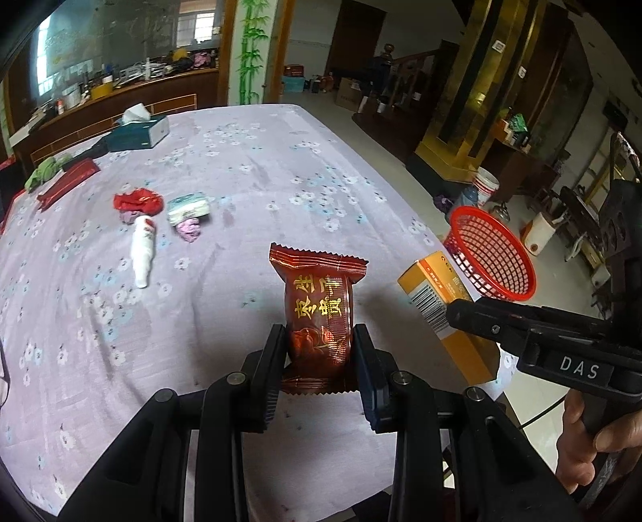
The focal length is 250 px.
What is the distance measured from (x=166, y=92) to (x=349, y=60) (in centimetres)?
431.3

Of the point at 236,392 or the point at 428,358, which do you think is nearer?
the point at 236,392

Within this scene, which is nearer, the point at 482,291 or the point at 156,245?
the point at 156,245

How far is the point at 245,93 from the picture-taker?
3.300 ft

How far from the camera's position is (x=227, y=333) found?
0.22 m

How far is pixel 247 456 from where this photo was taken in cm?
15.0

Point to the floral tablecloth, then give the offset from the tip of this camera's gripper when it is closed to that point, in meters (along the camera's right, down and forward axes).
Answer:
(257, 169), offset (-0.108, -0.204, 0.264)

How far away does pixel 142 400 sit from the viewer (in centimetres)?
15.5

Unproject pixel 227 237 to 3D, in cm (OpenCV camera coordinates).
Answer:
(-11.4, -3.7, 29.1)

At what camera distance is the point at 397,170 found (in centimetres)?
213.2

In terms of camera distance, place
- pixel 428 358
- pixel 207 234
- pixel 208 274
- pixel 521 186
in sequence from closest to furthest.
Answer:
pixel 428 358 → pixel 208 274 → pixel 207 234 → pixel 521 186

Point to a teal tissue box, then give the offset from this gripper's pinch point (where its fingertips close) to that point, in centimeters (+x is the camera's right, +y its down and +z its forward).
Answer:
(139, 131), offset (-39.5, -33.0, 23.9)

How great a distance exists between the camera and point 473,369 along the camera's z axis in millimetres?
137

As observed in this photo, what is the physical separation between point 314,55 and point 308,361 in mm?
5055

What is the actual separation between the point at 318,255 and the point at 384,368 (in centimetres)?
6.2

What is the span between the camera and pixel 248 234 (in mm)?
299

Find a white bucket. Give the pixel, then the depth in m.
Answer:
(486, 186), 1.851 m

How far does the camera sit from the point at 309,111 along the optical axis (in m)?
2.85

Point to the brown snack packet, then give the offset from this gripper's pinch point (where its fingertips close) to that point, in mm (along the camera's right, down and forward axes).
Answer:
(319, 317), offset (0, -13, -24)

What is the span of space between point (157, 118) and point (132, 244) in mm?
388

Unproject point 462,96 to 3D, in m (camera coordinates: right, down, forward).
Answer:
(1.128, -1.341, 1.353)
